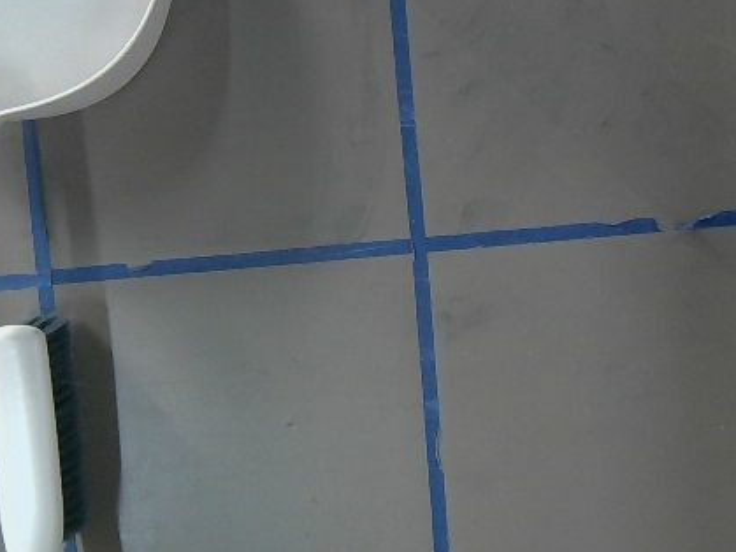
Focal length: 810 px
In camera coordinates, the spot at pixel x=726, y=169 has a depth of 509 mm.
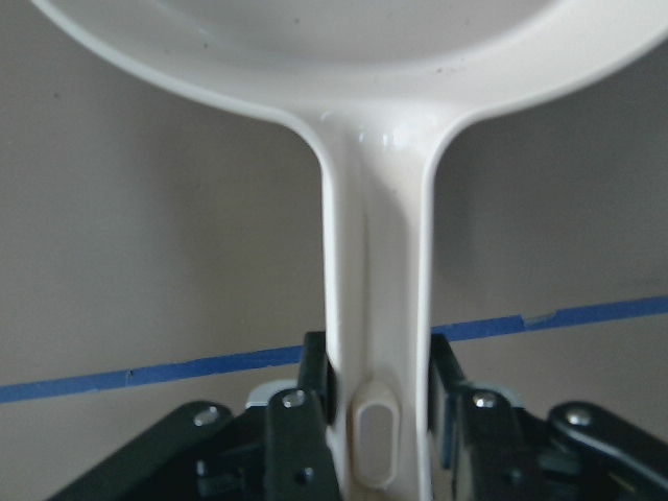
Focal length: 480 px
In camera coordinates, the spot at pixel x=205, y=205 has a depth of 196 mm.
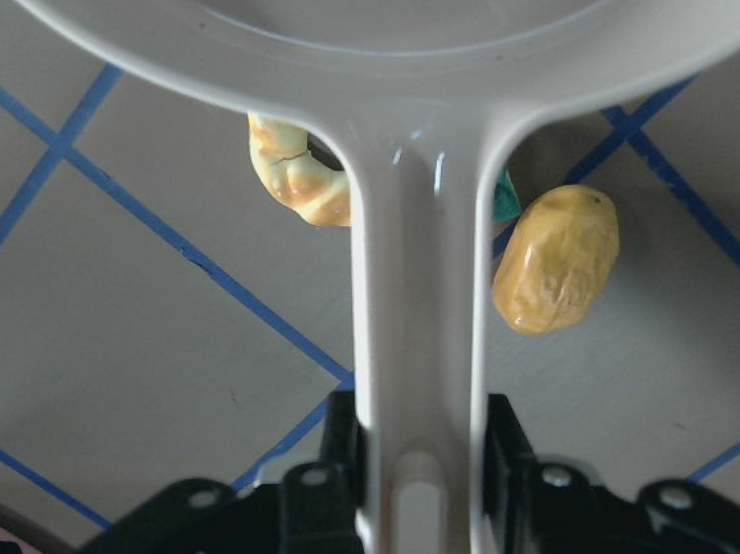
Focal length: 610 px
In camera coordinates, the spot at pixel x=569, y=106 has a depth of 136 mm.
